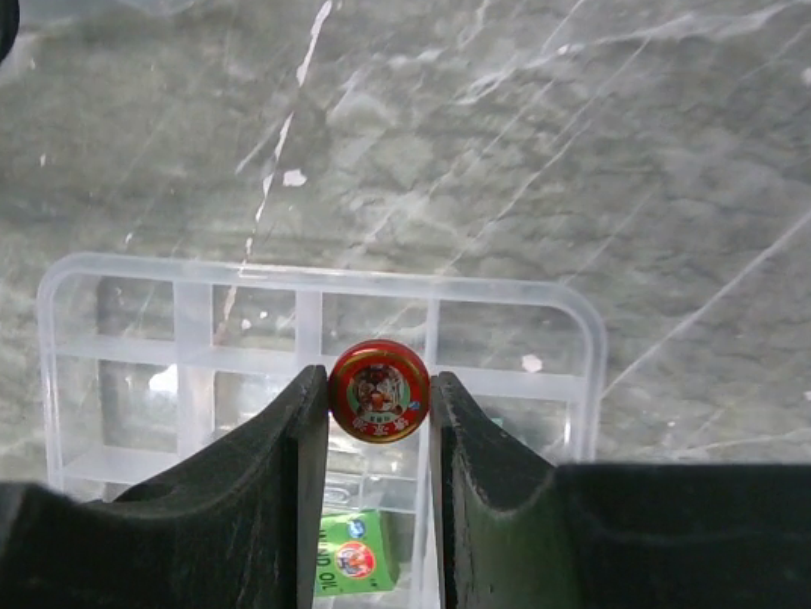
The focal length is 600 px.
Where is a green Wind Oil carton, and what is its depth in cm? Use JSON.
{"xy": [356, 564], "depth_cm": 22.1}
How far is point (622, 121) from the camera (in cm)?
20.2
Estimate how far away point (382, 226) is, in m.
0.221
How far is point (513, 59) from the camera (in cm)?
20.4
